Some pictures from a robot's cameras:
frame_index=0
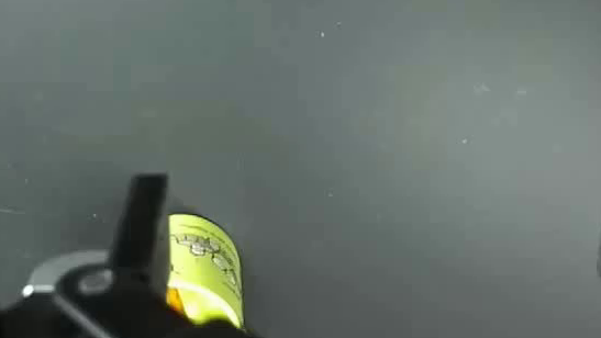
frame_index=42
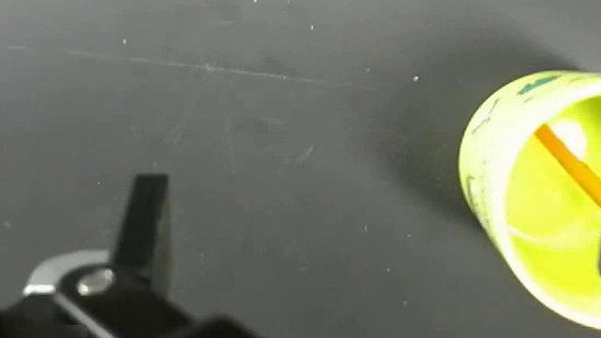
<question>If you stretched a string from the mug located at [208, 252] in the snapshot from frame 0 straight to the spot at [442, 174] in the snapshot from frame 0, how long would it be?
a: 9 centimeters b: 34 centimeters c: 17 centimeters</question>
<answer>c</answer>
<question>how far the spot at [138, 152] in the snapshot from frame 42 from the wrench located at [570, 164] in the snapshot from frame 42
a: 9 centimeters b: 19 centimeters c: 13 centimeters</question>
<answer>b</answer>
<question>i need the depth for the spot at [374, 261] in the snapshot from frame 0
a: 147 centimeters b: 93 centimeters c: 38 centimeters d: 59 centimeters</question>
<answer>d</answer>
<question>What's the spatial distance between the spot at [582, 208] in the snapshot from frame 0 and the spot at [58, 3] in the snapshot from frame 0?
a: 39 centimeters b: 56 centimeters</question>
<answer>a</answer>
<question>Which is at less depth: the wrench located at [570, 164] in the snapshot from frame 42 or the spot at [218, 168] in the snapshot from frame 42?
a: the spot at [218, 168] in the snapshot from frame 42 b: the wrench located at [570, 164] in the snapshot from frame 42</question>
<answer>b</answer>
